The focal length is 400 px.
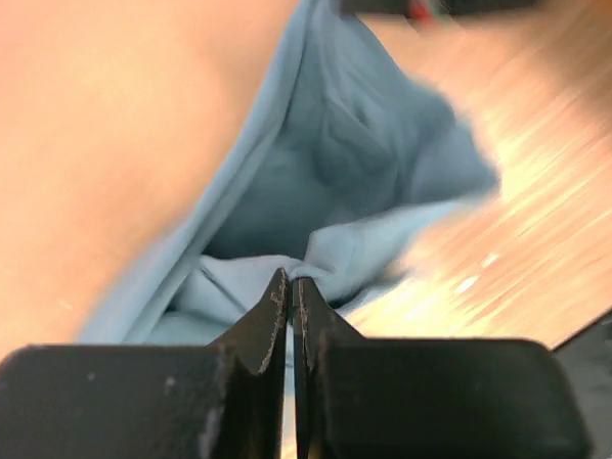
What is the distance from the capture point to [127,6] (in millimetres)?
386

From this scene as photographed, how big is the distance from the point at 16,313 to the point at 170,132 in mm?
245

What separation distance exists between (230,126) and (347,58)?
0.129m

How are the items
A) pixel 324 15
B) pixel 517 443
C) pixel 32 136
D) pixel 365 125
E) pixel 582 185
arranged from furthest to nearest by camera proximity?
pixel 32 136, pixel 582 185, pixel 365 125, pixel 324 15, pixel 517 443

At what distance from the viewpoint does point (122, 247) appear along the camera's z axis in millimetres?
395

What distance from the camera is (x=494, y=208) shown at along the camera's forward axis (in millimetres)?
372

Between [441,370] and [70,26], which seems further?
[70,26]

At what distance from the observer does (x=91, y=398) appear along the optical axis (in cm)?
3.1

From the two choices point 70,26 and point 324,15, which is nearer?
point 324,15

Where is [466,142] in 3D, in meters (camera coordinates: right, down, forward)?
(0.134, -0.073, 0.335)

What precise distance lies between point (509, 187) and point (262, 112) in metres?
0.234

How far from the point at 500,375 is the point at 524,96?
404 millimetres

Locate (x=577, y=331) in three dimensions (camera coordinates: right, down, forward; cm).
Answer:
(25.4, 9.6, 37.3)

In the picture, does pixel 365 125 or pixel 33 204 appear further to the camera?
pixel 33 204

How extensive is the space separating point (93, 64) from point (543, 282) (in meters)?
0.480

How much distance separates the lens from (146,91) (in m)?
0.388

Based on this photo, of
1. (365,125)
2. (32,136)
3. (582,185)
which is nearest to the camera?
(365,125)

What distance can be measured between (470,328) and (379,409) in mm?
387

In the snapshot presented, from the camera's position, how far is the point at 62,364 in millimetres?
32

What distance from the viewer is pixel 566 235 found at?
1.211ft

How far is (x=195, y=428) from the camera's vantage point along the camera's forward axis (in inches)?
1.16

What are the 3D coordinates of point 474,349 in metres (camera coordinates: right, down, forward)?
(0.014, 0.010, 0.034)

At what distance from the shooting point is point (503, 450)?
1.14 inches
